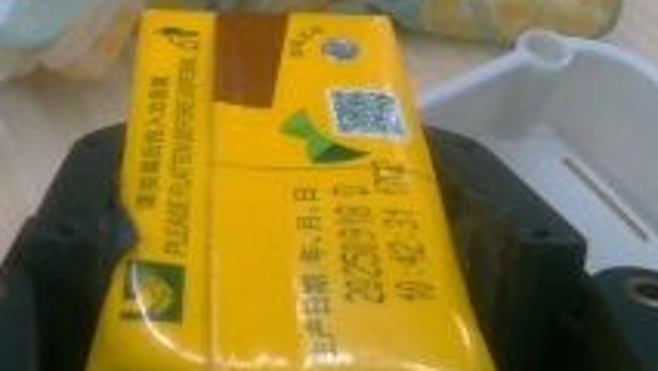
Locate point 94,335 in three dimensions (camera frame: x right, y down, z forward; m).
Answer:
(-0.025, 0.016, 0.071)

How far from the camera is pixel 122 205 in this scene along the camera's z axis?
0.262 feet

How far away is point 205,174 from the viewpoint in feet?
0.277

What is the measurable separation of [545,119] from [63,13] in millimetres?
163

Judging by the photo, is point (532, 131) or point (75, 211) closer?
point (75, 211)

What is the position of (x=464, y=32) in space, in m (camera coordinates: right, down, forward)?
(0.050, -0.058, 0.263)

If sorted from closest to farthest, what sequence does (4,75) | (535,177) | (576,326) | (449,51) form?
(576,326) → (4,75) → (535,177) → (449,51)

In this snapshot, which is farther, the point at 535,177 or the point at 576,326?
the point at 535,177

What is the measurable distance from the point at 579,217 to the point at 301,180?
0.547 ft

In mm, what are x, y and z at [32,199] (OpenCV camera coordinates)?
(-94, 5, 202)

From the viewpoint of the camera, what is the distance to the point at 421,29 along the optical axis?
0.265 meters

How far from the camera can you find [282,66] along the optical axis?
3.83 inches

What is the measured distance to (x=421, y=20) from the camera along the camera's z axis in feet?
0.856

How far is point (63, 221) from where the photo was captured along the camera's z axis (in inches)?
2.85

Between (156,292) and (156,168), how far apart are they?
0.70 inches

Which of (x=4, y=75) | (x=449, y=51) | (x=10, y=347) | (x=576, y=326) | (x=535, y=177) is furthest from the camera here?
(x=449, y=51)

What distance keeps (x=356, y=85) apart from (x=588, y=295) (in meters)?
0.040

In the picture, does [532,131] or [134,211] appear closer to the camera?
[134,211]

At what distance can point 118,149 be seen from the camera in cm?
8.9

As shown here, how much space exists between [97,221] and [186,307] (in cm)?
1.4

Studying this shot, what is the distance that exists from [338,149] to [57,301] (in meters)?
0.040

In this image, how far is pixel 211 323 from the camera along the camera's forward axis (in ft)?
0.237

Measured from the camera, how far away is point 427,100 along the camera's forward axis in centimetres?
20.2
